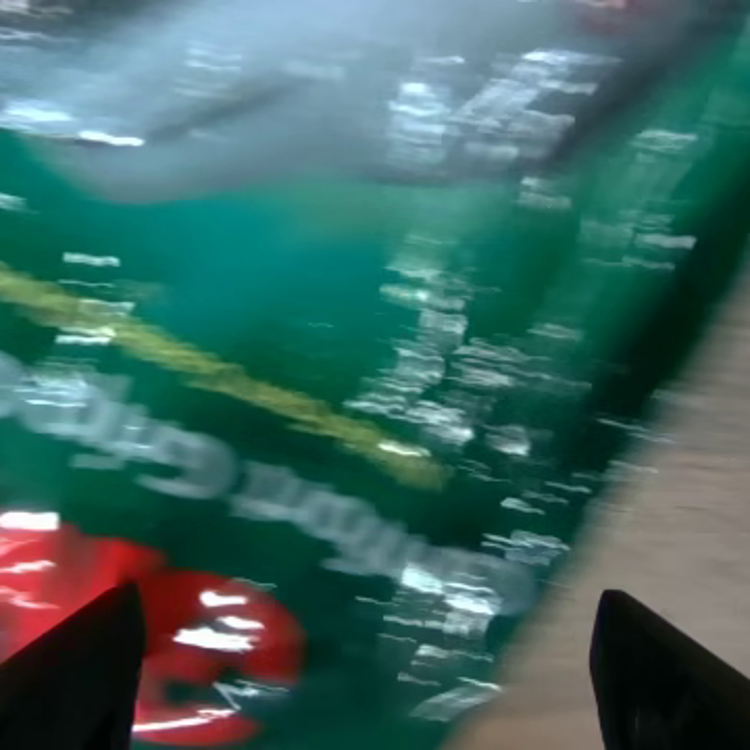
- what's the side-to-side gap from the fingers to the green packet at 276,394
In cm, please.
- It's 1.2 centimeters left.
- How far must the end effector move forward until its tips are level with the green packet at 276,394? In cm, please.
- Around 1.0 centimeters forward.
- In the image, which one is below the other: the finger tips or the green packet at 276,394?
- The finger tips appear below the green packet at 276,394 in the image.
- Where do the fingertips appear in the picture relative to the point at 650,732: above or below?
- The fingertips appear above the point at 650,732 in the picture.
